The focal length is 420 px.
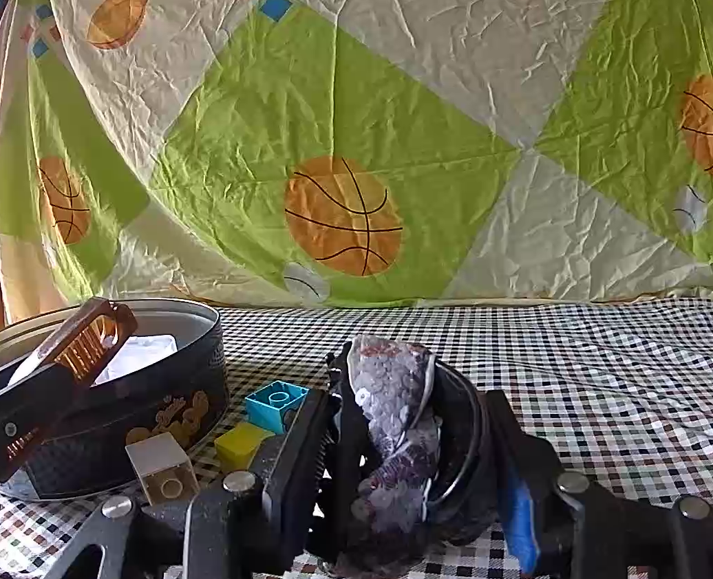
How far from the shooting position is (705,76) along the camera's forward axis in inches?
15.54

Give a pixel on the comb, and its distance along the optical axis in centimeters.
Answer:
(84,344), 15.2 centimeters

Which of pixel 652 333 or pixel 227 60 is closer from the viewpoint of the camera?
pixel 652 333

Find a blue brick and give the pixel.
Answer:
(274,403)

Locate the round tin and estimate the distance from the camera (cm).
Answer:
(122, 437), 21.9 cm

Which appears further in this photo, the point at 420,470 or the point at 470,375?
the point at 470,375

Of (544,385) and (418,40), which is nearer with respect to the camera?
(544,385)

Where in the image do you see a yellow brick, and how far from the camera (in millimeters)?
[243, 444], 231 millimeters

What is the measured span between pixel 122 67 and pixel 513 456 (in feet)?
2.426

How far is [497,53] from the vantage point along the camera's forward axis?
0.461 metres

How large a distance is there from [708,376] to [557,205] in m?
0.292

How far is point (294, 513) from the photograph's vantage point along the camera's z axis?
0.073 metres

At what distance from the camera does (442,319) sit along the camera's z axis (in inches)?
20.60

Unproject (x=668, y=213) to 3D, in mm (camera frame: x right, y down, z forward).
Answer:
(423, -107, 457)

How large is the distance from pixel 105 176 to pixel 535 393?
694 millimetres

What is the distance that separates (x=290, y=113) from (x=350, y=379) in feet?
1.610

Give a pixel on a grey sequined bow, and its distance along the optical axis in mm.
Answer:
(398, 417), 100 mm

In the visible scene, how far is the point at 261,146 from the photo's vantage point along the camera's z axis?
21.22 inches

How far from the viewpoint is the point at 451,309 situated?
0.552 metres

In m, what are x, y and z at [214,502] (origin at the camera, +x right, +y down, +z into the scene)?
(-0.027, 0.039, 0.069)

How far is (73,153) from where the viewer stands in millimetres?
595

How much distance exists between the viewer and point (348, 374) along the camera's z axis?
11.6 centimetres

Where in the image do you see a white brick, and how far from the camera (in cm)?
(164, 465), 19.7 cm
